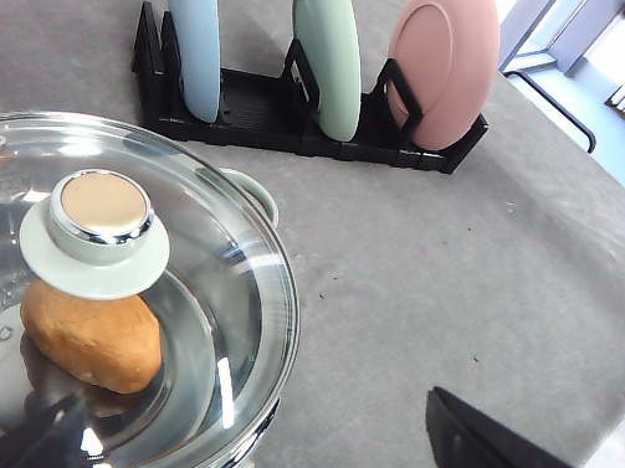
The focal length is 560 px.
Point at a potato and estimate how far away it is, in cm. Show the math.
Pixel: (92, 334)
Endpoints: (25, 328), (160, 349)
Size in pixels = √((160 - 25)² + (349 - 328)²) = 137 px
True size ≈ 8.1 cm
Distance = focal length · true size / size in pixels = 560 · 8.1 / 137 = 33.1 cm
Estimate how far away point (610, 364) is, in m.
0.63
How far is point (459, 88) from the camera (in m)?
0.61
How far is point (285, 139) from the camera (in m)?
0.64
